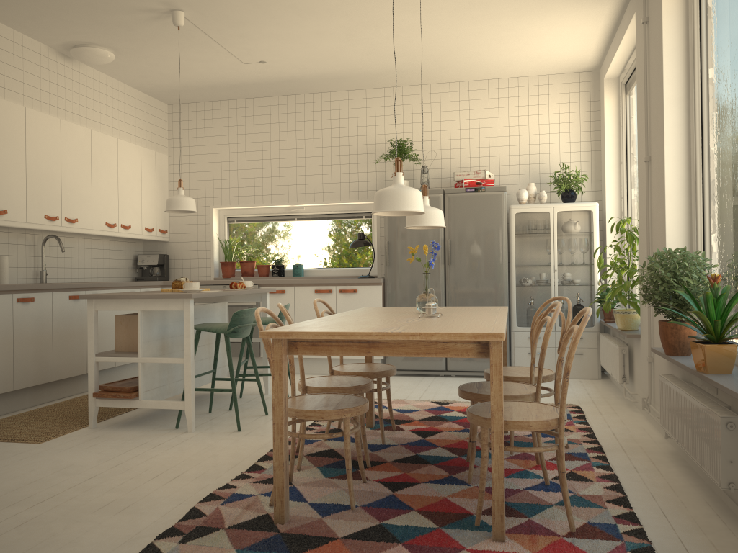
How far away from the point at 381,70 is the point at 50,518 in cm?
474

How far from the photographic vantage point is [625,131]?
5.77 meters

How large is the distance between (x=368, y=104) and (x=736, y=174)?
4241 mm

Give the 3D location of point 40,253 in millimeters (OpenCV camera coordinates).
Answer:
(-2892, -159, 5631)

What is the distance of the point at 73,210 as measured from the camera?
5568 mm

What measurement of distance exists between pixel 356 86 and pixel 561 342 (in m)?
4.01

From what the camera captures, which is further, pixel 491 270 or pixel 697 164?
pixel 491 270

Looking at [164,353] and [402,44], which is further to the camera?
[402,44]

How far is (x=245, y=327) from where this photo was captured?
4.19m

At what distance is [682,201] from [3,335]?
4.50 metres

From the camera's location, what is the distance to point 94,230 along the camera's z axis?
230 inches

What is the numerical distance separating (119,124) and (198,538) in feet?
16.3

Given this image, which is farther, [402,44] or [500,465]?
[402,44]

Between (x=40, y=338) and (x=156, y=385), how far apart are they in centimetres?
128

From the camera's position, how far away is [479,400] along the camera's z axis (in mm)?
2877

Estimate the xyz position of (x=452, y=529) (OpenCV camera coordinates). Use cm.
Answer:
(31, 96, 239)

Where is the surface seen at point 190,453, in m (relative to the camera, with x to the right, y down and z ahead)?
(-0.98, 0.99, 3.50)

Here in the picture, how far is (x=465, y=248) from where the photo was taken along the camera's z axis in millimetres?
5894

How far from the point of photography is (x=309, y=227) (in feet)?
22.8

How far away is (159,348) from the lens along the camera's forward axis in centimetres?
426

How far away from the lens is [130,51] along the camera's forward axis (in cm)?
545

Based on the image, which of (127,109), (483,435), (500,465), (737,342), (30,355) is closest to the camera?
(500,465)

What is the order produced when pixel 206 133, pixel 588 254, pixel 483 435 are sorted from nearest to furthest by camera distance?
pixel 483 435 → pixel 588 254 → pixel 206 133
